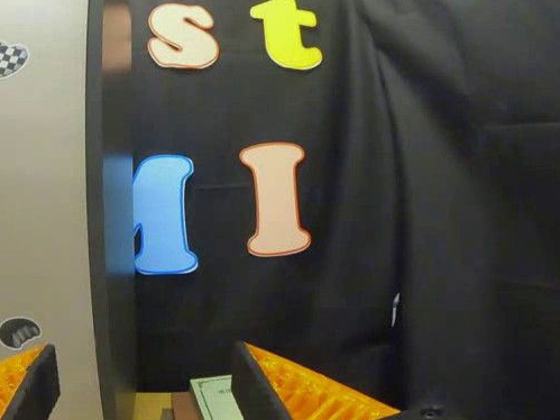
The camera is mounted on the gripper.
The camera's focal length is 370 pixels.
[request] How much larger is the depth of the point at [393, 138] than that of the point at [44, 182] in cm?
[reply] 64.9 cm behind.
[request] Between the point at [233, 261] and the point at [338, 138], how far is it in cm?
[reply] That's roughly 47.1 cm.
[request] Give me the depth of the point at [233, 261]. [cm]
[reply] I'd estimate 90.5 cm.
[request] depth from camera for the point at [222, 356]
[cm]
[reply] Its depth is about 90.3 cm.
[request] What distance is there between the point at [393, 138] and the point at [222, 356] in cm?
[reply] 80.0 cm
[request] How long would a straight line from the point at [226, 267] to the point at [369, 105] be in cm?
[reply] The distance is about 64.2 cm.
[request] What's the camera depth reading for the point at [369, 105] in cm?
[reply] Roughly 97.4 cm.
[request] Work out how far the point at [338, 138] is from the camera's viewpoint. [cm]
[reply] 98.8 cm from the camera.
